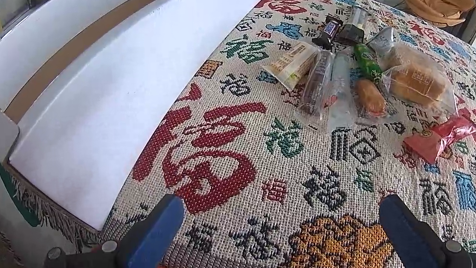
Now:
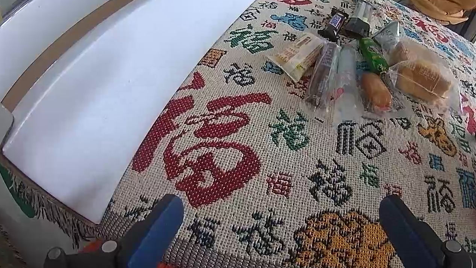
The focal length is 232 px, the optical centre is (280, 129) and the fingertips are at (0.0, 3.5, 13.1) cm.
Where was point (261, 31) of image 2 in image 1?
[256, 41]
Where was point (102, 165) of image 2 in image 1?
[104, 174]
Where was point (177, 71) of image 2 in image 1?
[174, 82]
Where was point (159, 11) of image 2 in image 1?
[156, 24]
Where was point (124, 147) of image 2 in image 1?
[124, 157]
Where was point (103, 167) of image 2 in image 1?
[105, 175]
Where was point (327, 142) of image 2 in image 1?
[322, 148]
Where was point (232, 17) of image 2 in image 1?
[227, 27]
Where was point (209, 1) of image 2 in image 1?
[205, 12]
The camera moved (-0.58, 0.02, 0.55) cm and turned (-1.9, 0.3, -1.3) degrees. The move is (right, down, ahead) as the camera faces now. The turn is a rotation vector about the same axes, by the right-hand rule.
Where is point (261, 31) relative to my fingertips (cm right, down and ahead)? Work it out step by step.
Same point in image 1: (256, 41)
Lens distortion: small
Without the rotation = (256, 41) rotated by (1.9, -0.3, 1.3) degrees = (257, 31)
Shift in x = 257 − 261 = -4 px, too small to triangulate
Estimated depth ≈ 29.5 cm
Right of the camera ≈ -2.6 cm
Down from the camera ≈ -13.3 cm
From the fingertips = (right, down, depth) − fingertips = (-2.6, -13.3, 29.5) − (0.0, 3.5, 13.1) = (-2.6, -16.8, 16.4) cm
If I closed now, would that point be between the fingertips? no
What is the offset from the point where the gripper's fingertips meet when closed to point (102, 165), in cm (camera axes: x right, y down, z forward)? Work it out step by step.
Same point in image 1: (104, 174)
Lens distortion: too large to triangulate
Estimated depth ≈ 12.0 cm
Right of the camera ≈ -11.8 cm
Down from the camera ≈ 2.4 cm
From the fingertips = (right, down, depth) − fingertips = (-11.8, 2.4, 12.0) − (0.0, 3.5, 13.1) = (-11.8, -1.1, -1.1) cm
If I closed now, would that point be between the fingertips? no
